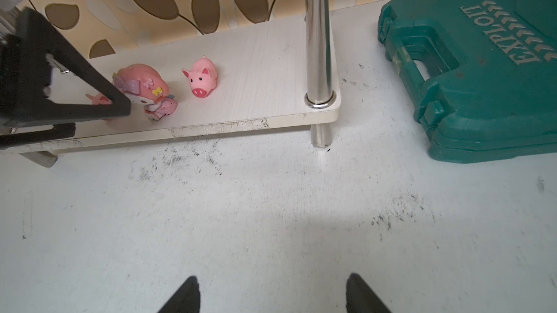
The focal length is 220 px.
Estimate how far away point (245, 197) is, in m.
0.264
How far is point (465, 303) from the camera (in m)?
0.165
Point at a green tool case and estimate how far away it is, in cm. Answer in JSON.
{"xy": [488, 30], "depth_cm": 22.7}
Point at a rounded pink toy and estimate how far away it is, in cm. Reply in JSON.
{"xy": [203, 74], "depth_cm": 26.0}
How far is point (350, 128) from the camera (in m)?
0.281
